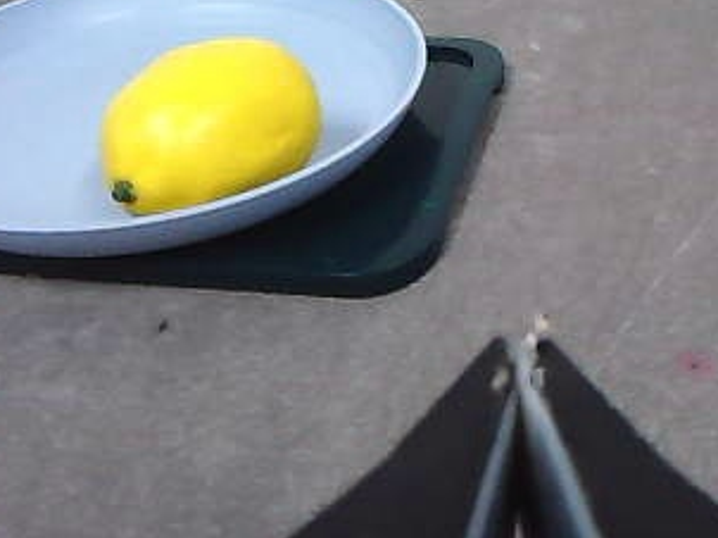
<question>Regarding the picture, is the black tray at (372,234) down or up from the lemon?</question>
<answer>down</answer>
<question>Is the width of the lemon small enough for fingers that open to 1.4 inches? Write 1 for yes and 0 for no.</question>
<answer>0</answer>
<question>quick one: does the lemon move right or left to get to the black tray at (372,234)?</question>
<answer>right</answer>
